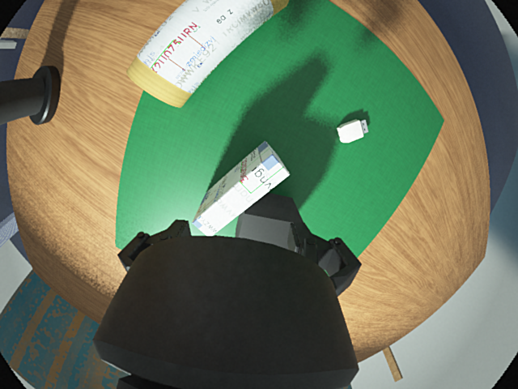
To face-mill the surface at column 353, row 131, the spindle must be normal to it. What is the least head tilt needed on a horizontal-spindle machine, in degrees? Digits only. 90
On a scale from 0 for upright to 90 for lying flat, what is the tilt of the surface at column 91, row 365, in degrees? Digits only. 0
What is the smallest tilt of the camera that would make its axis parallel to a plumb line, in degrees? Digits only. 25
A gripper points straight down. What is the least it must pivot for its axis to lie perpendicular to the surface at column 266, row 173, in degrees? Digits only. 0
